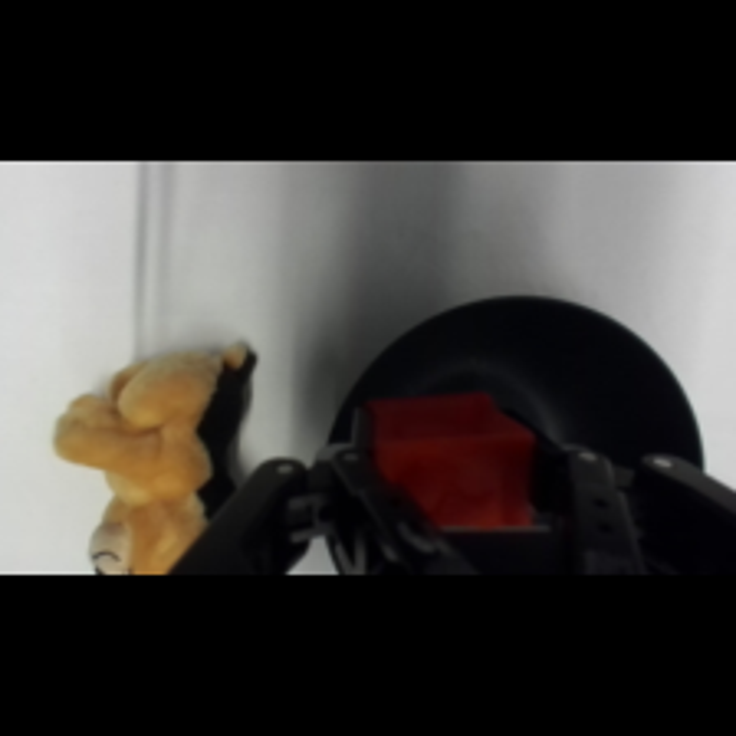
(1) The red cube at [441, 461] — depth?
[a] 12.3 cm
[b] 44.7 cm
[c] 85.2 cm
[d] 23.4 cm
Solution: a
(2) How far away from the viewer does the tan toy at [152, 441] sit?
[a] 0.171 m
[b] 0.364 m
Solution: a
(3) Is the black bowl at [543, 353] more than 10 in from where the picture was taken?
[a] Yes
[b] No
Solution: b
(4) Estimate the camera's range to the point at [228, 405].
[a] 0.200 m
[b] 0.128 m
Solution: a
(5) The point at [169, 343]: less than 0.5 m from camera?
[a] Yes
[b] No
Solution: a
